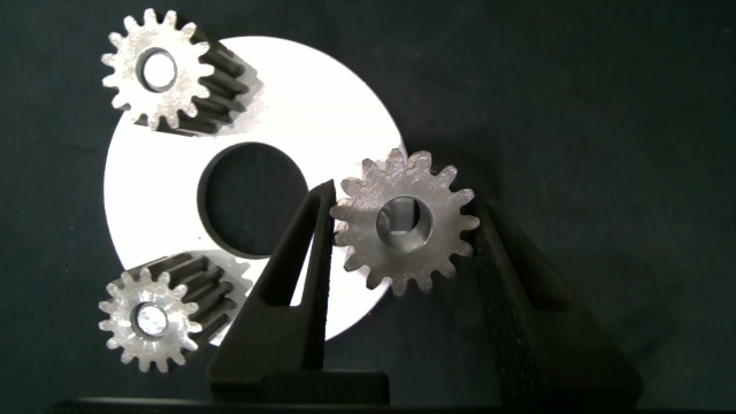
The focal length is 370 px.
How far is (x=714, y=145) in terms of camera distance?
0.15m

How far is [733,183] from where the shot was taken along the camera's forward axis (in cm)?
15.4

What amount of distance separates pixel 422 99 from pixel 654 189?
0.346 ft

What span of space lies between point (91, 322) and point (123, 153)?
88 mm

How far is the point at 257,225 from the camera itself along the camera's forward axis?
0.549 ft

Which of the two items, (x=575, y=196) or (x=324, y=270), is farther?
(x=575, y=196)

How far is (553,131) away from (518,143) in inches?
0.61

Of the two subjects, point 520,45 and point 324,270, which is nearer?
point 324,270

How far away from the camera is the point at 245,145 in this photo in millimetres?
164

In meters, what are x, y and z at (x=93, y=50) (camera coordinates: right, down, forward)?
(-0.123, -0.070, 0.166)

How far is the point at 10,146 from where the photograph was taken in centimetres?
17.4

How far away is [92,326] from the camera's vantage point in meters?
0.18

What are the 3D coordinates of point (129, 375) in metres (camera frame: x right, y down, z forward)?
(-0.118, 0.084, 0.183)

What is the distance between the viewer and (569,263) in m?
0.16

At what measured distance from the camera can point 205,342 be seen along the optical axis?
0.15m

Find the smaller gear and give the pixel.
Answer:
[405,222]

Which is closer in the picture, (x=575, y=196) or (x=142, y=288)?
(x=142, y=288)

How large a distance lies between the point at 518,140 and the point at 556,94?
0.02 m
